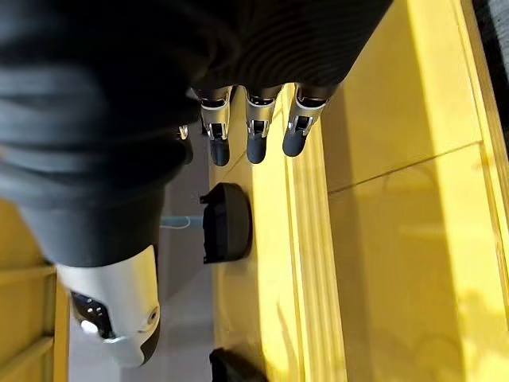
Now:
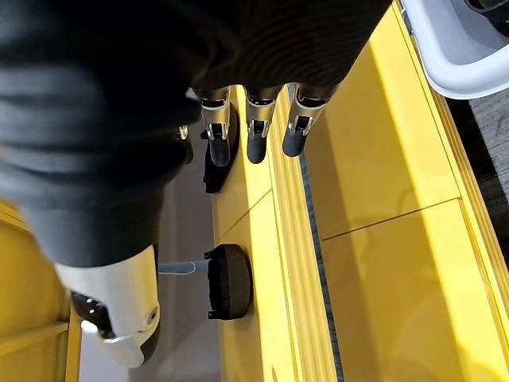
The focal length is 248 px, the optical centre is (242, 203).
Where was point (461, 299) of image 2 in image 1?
[467, 251]
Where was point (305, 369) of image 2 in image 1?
[310, 309]
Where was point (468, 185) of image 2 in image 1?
[492, 126]
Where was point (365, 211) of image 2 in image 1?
[371, 162]
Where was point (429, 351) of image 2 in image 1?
[425, 302]
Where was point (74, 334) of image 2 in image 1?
hidden
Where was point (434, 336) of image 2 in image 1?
[432, 287]
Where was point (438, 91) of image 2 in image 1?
out of view
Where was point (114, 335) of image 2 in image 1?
on the gripper
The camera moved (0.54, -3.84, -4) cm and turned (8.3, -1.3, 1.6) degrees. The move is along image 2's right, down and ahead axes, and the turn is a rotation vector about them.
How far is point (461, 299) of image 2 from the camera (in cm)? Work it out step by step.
Same point in image 1: (467, 251)
Lens distortion: small
With the camera's turn undone = (467, 251) rotated by (-8.3, 1.3, -1.6) degrees = (488, 284)
Shift in x = 488 - 461 = 27 px
Pixels from centre = 488 - 242 = 246 px
Depth = (focal length * move right - pixels from centre * move ahead) / shift = (248 * 0.54 - 246 * (-4)) / 27 = (133.92 - (-984)) / 27 = 1117.92 / 27 = 41.4 cm
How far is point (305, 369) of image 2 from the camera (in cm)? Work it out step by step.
Same point in image 1: (310, 309)
Lens distortion: small
With the camera's turn undone = (310, 309) rotated by (-8.3, 1.3, -1.6) degrees = (325, 353)
Shift in x = 325 - 305 = 20 px
Pixels from centre = 325 - 242 = 83 px
Depth = (focal length * move right - pixels from centre * move ahead) / shift = (248 * 0.54 - 83 * (-4)) / 20 = (133.92 - (-332)) / 20 = 465.92 / 20 = 23.3 cm
